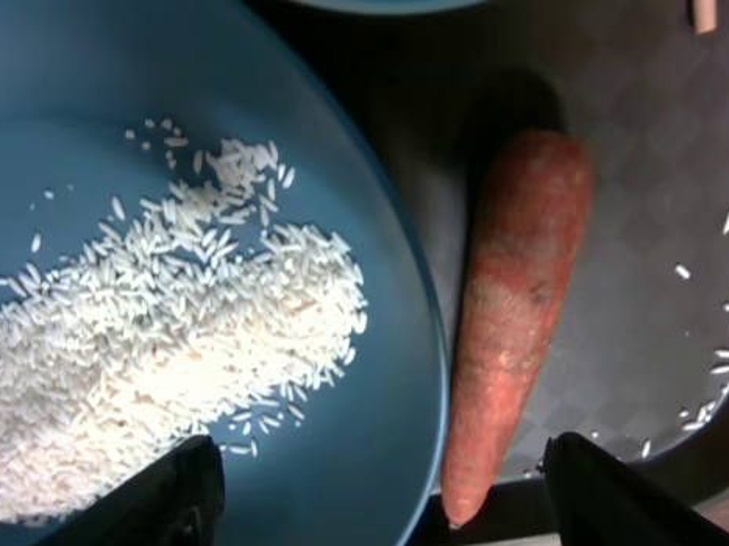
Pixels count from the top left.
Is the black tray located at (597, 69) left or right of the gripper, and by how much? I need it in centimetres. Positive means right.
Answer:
5.4
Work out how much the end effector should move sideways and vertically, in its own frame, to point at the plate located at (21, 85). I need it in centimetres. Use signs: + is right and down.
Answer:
(-8.7, -6.2)
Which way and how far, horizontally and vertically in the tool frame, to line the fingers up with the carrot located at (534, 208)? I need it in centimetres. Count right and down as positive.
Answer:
(3.5, -3.7)
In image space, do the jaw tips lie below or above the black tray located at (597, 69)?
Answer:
Below.
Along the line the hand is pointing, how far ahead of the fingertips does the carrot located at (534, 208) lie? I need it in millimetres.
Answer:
38
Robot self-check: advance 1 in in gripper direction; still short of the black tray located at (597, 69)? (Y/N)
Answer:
Y.
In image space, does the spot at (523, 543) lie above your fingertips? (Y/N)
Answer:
N.
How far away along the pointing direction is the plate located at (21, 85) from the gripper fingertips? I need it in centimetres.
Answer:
6.1
